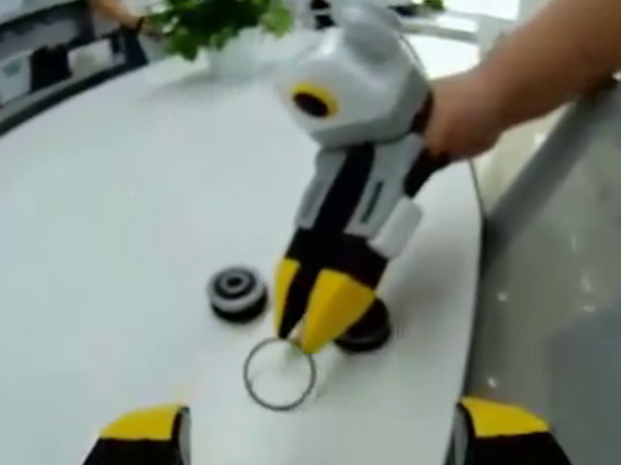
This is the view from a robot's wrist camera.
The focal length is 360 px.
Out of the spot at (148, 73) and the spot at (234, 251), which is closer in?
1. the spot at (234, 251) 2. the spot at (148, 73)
1
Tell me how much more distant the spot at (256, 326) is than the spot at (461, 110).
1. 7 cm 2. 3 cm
2
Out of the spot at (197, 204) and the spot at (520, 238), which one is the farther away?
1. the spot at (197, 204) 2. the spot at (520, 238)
1
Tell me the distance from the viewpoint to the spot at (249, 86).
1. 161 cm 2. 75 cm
2
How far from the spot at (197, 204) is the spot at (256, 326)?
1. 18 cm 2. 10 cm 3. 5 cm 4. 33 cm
1
